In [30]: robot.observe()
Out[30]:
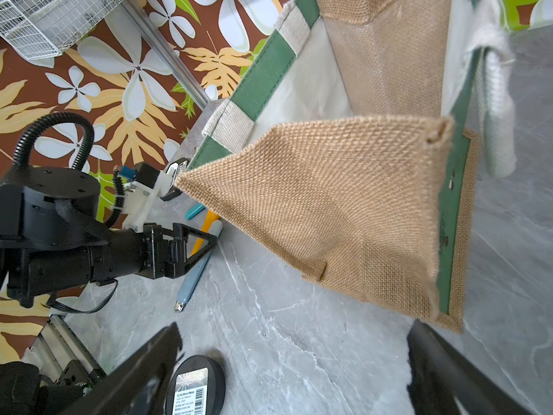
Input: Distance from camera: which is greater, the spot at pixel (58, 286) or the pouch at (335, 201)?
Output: The spot at pixel (58, 286), I'd say.
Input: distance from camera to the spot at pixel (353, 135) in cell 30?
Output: Close to 103 mm.
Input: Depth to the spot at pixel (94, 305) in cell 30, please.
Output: 547 mm.
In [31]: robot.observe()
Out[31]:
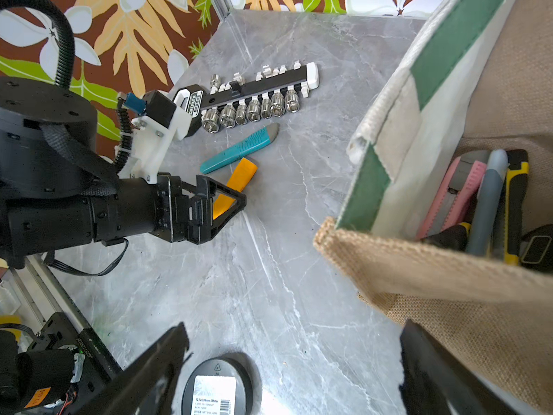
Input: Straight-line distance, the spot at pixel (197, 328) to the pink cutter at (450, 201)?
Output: That's roughly 355 mm.
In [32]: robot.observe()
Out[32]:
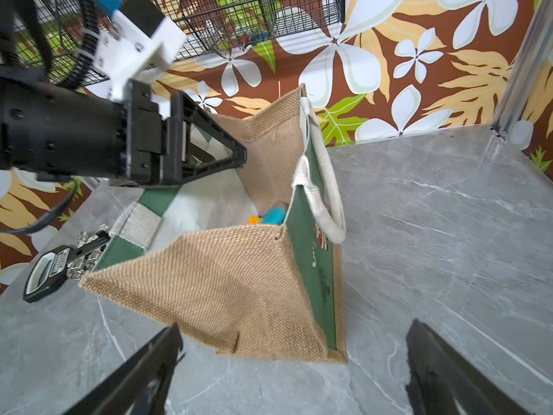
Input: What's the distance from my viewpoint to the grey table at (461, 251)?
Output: Estimated at 347 mm.
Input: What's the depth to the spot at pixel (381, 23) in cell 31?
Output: The depth is 433 mm.
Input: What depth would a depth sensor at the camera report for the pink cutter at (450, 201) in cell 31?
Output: Somewhere near 257 mm.
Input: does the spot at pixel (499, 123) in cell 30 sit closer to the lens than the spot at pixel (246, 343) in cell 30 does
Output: Yes.
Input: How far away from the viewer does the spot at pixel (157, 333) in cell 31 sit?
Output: Depth: 346 mm.
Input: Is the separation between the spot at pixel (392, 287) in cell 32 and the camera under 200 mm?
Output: No.
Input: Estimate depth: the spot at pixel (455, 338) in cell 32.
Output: I'd say 281 mm.
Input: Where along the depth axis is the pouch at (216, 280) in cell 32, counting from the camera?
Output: 228 mm or so.
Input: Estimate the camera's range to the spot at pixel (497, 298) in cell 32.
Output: Looks like 295 mm.
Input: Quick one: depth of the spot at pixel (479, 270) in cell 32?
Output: I'd say 323 mm.
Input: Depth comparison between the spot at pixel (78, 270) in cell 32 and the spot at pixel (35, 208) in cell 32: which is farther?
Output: My answer is the spot at pixel (35, 208) in cell 32.
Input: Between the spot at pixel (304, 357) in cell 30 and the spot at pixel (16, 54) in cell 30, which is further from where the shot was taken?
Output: The more distant is the spot at pixel (16, 54) in cell 30.
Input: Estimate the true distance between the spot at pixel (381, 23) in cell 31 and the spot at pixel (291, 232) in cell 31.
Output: About 414 mm apart.
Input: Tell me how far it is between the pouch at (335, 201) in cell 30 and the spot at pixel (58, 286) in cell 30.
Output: Close to 299 mm.
